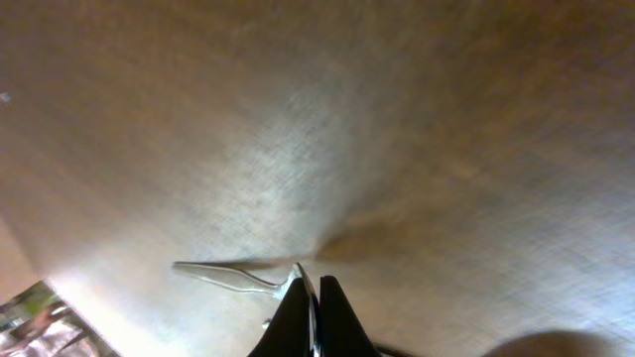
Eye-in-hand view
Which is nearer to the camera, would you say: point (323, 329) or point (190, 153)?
point (323, 329)

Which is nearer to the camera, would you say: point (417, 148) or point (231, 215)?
point (417, 148)

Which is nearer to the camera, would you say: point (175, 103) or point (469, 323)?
point (469, 323)

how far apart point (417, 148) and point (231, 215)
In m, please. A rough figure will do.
0.08 m

